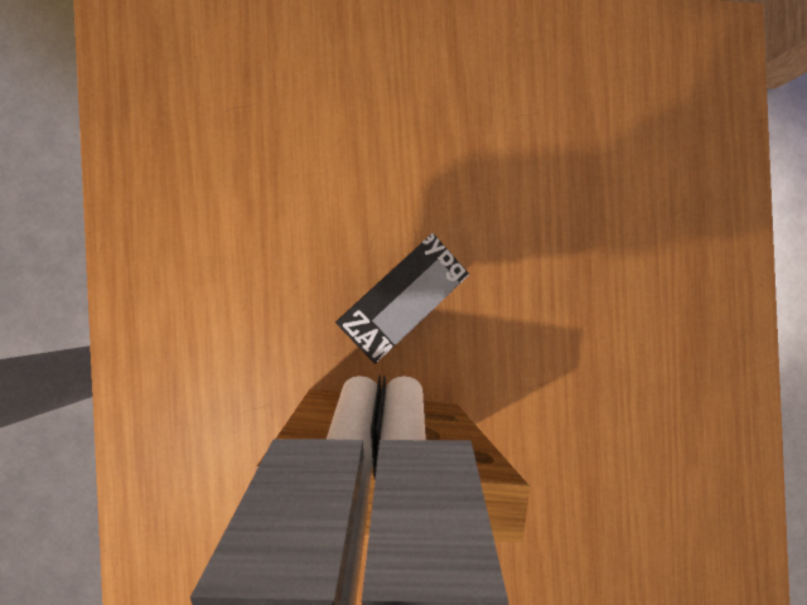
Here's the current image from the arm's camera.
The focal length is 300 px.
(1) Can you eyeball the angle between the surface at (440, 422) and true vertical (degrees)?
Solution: 4
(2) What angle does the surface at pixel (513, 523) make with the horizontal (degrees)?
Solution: 0
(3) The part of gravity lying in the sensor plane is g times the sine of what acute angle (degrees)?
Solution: 7
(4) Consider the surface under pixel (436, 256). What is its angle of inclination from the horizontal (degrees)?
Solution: 0
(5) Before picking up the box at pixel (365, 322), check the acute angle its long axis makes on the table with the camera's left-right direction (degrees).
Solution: 43
